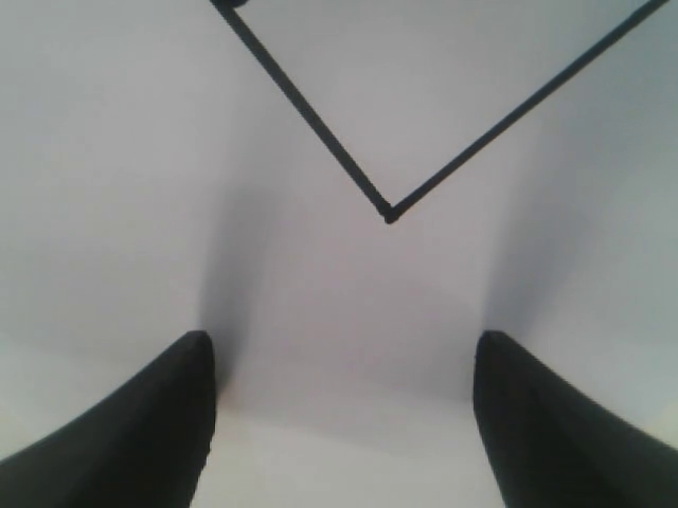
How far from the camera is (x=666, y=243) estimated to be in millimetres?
125

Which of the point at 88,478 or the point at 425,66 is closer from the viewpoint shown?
the point at 88,478

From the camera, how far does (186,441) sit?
101 millimetres

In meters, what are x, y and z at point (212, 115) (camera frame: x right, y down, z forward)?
(-0.030, -0.028, 0.127)

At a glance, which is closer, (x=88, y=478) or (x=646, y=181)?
(x=88, y=478)

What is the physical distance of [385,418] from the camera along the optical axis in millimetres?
132

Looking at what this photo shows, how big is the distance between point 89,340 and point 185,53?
76 millimetres

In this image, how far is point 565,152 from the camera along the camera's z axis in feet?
0.41

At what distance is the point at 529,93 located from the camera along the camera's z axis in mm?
124

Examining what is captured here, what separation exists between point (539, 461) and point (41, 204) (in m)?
0.12

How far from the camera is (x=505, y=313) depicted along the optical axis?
0.421 feet

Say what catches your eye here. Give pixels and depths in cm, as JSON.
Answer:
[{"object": "paper", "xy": [128, 159], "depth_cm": 12.9}]

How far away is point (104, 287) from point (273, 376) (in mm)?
48

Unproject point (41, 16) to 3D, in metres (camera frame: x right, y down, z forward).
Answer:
(-0.071, -0.052, 0.127)

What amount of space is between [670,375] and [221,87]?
129mm

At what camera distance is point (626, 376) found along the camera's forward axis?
0.421 ft

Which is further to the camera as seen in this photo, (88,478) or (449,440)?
(449,440)

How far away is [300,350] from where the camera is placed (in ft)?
0.43
